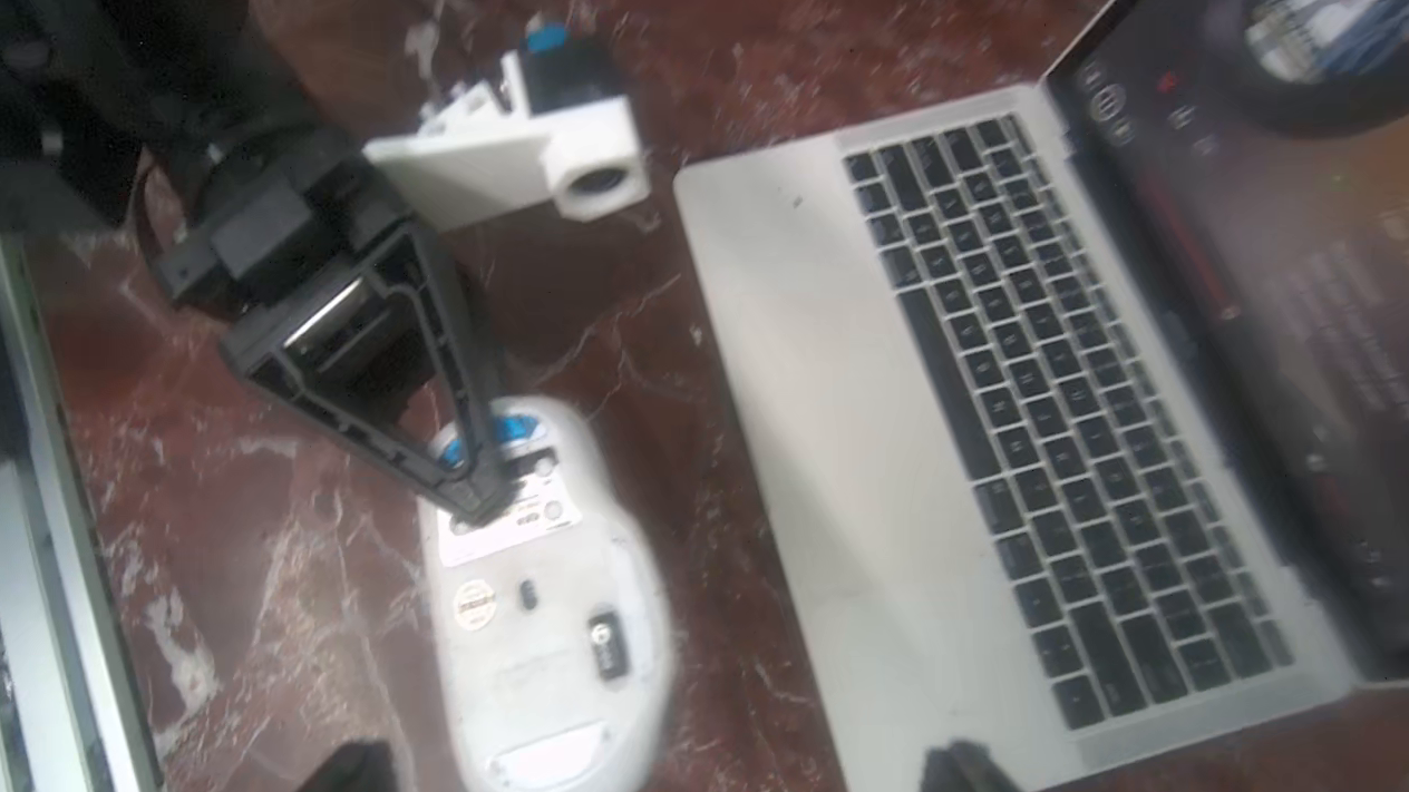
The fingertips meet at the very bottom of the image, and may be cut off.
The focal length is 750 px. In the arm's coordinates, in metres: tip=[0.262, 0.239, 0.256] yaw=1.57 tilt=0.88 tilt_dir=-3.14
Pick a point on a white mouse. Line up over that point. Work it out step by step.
White mouse: at (541, 586)
Where the gripper would land: (656, 747)
Error right in the image ≈ -0.031 m
Error up in the image ≈ 0.036 m
Image right, in the arm's axes = (cos(yaw), sin(yaw)) = (cos(1.57), sin(1.57)) = (0.001, 1.000)
Image up, in the arm's axes = (-sin(yaw), cos(yaw)) = (-1.000, 0.001)
Move = error right × image right + error up × image up = -0.031 × (0.001, 1.000) + 0.036 × (-1.000, 0.001) = (-0.036, -0.031) m
New position = tip + move = (0.262, 0.239) + (-0.036, -0.031) = (0.226, 0.208) m
Length of the move = √((-0.036)² + (-0.031)²) = 0.048 m
Lined up before the move (within 0.02 m)? 0.048 ≥ 0.02, so no
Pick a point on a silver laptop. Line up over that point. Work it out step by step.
Silver laptop: at (1232, 353)
Where the gripper would land: (656, 747)
Error right in the image ≈ 0.263 m
Error up in the image ≈ 0.149 m
Image right, in the arm's axes = (cos(yaw), sin(yaw)) = (cos(1.57), sin(1.57)) = (0.001, 1.000)
Image up, in the arm's axes = (-sin(yaw), cos(yaw)) = (-1.000, 0.001)
Move = error right × image right + error up × image up = 0.263 × (0.001, 1.000) + 0.149 × (-1.000, 0.001) = (-0.149, 0.263) m
New position = tip + move = (0.262, 0.239) + (-0.149, 0.263) = (0.113, 0.502) m
Length of the move = √((-0.149)² + 0.263²) = 0.302 m
Lined up before the move (within 0.02 m)? 0.302 ≥ 0.02, so no
